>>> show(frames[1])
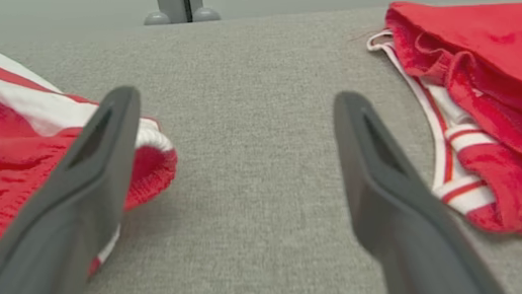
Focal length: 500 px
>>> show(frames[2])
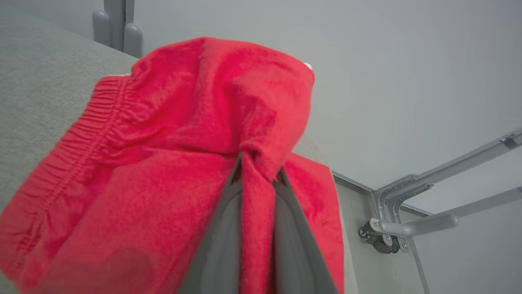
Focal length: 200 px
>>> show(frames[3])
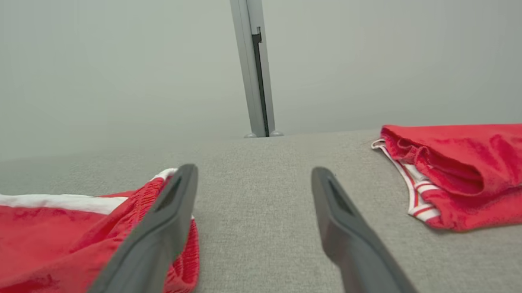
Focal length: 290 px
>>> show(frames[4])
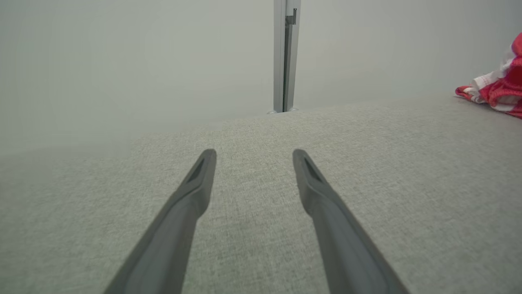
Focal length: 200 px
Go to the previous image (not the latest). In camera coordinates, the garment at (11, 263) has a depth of 9.4 inches.
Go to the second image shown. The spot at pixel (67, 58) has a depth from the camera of 7.1 inches.
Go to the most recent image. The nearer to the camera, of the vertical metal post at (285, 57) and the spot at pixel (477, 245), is the spot at pixel (477, 245).
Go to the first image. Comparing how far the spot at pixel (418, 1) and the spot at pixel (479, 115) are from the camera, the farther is the spot at pixel (418, 1).
